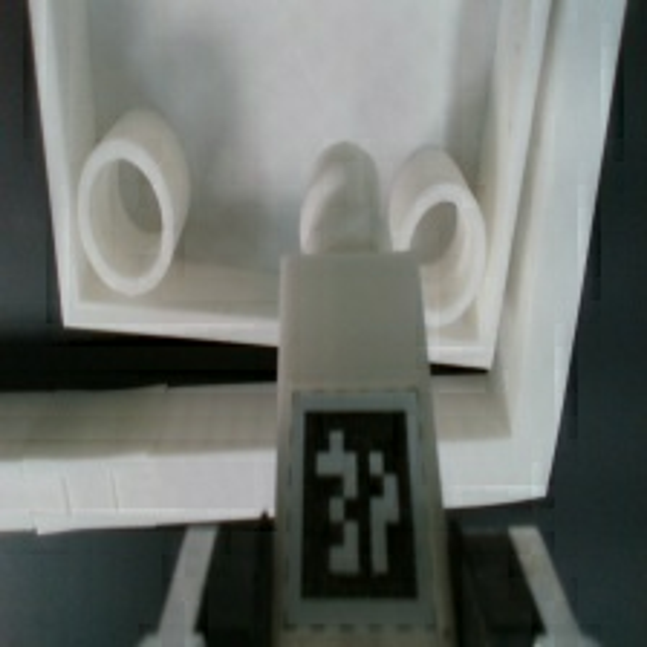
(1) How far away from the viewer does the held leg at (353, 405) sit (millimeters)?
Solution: 89 millimeters
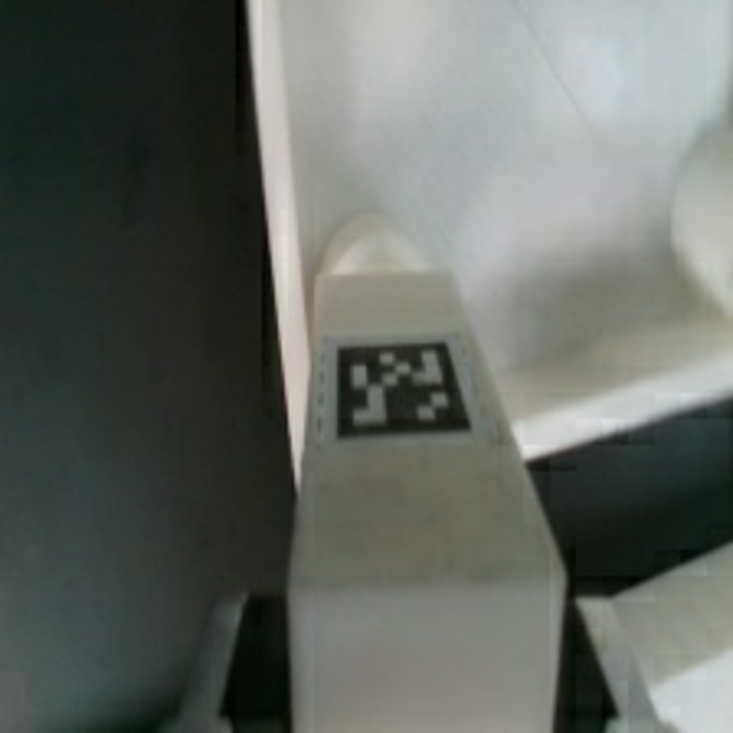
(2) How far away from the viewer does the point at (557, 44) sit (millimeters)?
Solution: 156 millimeters
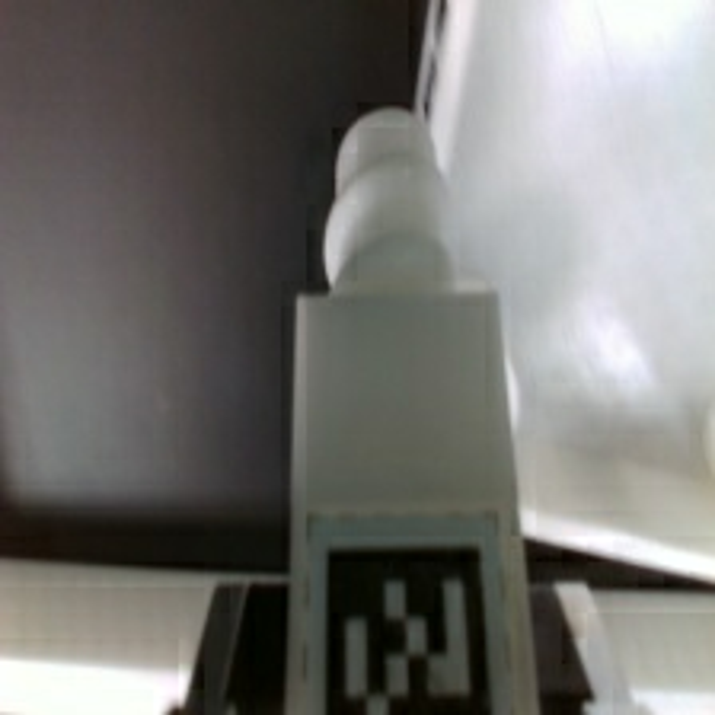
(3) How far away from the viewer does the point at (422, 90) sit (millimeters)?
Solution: 158 millimeters
